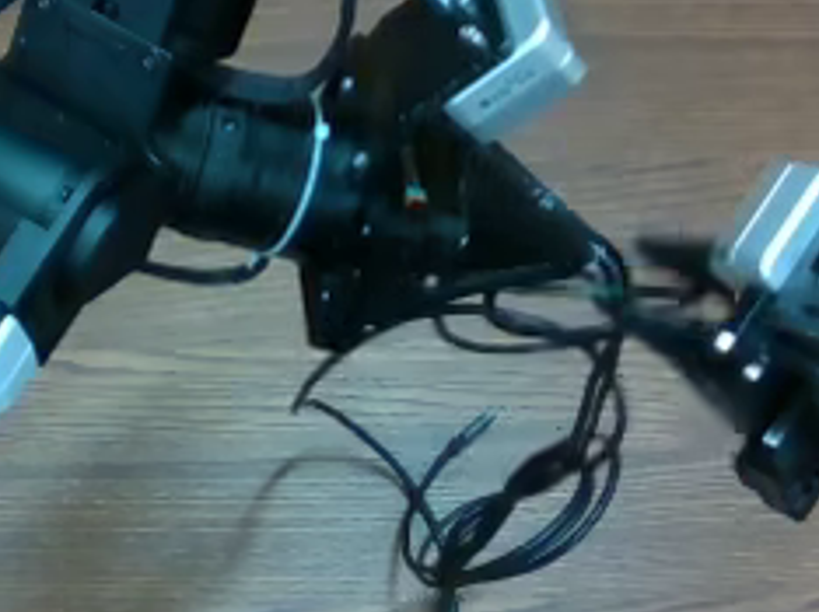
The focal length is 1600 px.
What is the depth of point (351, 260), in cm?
52.2
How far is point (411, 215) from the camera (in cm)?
49.9
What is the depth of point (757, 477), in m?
0.540
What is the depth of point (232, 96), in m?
0.529
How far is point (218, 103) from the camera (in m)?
0.511
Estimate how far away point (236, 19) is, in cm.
49.0
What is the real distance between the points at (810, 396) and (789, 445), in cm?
1.8
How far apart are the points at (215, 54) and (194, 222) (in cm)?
5.9
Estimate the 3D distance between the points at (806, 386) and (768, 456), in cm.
2.9
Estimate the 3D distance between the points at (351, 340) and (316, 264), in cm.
3.1
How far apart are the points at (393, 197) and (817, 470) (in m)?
0.194
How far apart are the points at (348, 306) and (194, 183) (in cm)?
6.4
